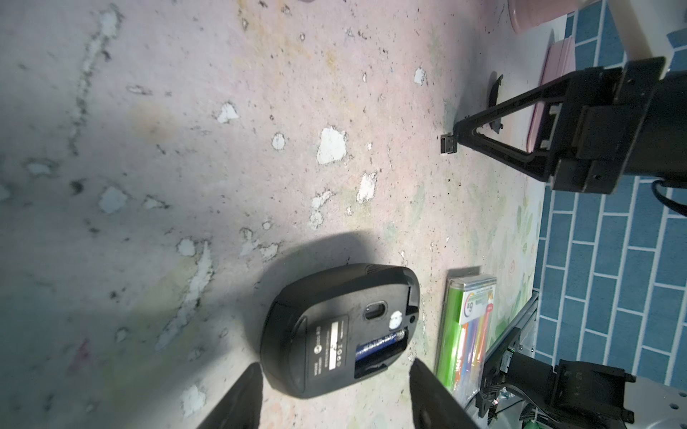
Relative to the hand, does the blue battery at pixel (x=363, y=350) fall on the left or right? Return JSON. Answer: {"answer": "right"}
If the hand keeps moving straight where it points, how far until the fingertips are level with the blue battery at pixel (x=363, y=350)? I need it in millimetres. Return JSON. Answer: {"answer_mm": 21}
